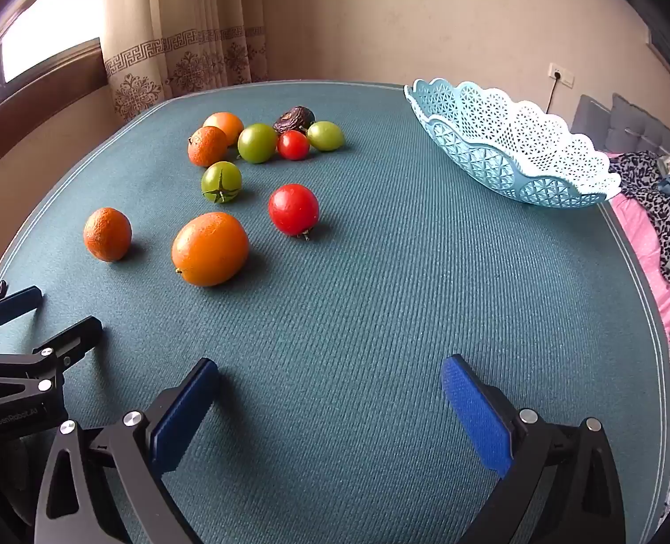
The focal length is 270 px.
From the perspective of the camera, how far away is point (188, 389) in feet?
0.26

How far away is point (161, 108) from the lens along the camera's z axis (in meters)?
0.37

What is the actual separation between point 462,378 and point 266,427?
0.08 m

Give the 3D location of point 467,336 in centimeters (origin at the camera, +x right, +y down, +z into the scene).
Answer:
(6.3, 3.0, 11.6)

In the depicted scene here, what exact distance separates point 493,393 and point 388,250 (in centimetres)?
9.5

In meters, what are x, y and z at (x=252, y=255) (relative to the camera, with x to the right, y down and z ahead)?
(-0.046, -0.009, 0.148)

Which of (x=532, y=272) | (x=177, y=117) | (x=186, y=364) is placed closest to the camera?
(x=186, y=364)

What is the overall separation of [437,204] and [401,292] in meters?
0.08

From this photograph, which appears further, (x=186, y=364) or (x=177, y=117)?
(x=177, y=117)

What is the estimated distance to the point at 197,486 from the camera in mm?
75

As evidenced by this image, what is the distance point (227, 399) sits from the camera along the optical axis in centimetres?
10.1

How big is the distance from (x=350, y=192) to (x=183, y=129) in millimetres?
268

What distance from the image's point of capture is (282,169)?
20.3cm

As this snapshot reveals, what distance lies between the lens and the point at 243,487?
3.05 inches

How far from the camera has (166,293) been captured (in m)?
0.13

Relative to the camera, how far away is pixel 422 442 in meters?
0.09

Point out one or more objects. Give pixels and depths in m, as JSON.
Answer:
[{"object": "light blue lattice basket", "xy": [509, 143], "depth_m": 0.239}, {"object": "red tomato", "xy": [293, 208], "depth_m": 0.140}]

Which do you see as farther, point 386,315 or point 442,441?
point 386,315
